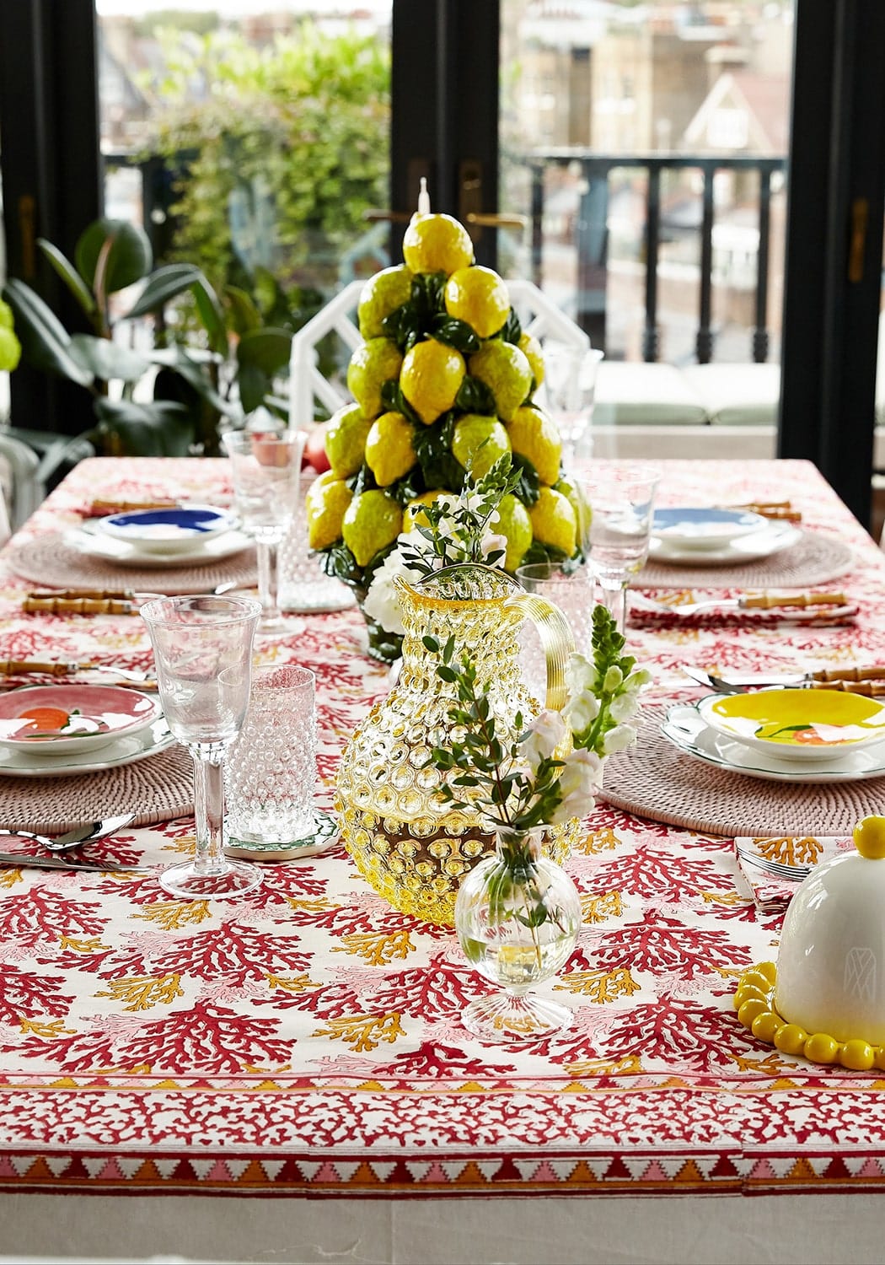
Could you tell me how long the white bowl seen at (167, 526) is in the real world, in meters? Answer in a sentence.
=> It comes to about 0.17 m.
